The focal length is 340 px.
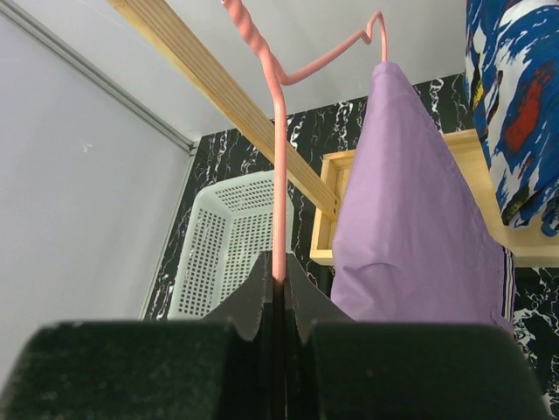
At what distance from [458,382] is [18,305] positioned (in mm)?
964

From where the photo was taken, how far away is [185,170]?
110.3cm

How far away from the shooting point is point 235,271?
2.651ft

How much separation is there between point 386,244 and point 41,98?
925mm

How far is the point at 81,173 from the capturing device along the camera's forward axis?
0.881 metres

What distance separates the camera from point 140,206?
1020mm

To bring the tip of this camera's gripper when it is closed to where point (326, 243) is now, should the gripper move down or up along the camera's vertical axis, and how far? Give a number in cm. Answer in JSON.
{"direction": "down", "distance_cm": 4.1}

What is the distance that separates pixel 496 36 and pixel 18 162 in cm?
91.8

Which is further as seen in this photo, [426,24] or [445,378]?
[426,24]

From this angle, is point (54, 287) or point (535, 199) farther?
point (54, 287)

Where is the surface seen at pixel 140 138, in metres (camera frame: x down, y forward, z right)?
(-0.226, 1.029, -0.431)

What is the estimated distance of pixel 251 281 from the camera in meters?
0.106

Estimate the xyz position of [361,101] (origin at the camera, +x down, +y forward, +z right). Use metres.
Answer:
(-0.274, 0.832, 0.191)

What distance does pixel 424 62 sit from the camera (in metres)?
0.711

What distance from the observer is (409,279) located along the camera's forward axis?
0.720 ft

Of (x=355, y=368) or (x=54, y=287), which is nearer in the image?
(x=355, y=368)

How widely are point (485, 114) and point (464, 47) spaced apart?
348 mm

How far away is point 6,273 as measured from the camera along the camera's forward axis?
0.739m

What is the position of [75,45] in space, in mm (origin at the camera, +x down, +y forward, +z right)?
(-416, 836, -513)

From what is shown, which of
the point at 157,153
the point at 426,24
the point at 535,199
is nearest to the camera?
the point at 535,199

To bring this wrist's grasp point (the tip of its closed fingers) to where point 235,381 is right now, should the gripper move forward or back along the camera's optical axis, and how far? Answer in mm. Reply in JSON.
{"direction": "back", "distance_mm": 108}

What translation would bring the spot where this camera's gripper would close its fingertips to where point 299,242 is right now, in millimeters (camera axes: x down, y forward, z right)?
(44, 605, 37)

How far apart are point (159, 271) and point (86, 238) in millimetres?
207

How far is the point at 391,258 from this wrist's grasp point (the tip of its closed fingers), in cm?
8.9

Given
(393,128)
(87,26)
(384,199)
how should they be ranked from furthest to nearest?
(87,26)
(393,128)
(384,199)

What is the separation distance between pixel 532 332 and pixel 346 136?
0.522m

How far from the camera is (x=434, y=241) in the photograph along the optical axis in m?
0.258
